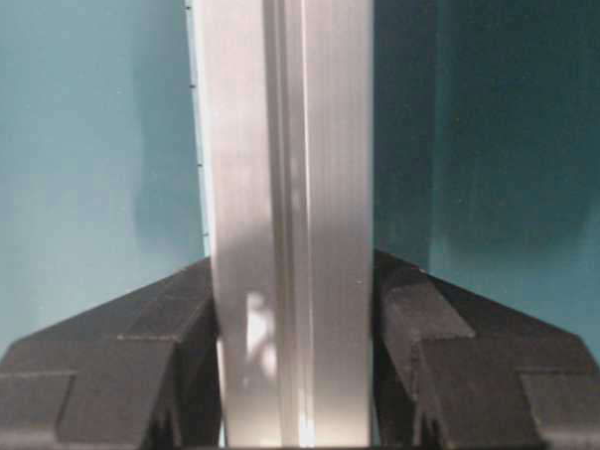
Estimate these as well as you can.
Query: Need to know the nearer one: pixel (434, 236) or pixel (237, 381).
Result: pixel (237, 381)
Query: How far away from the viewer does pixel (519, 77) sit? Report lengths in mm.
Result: 159
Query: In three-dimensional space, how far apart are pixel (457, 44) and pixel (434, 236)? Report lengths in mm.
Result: 49
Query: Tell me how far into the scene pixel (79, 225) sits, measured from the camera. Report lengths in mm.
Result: 171
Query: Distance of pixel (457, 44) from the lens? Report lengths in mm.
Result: 157
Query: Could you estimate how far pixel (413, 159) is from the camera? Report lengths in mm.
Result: 166
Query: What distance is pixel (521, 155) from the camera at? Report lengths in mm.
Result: 165
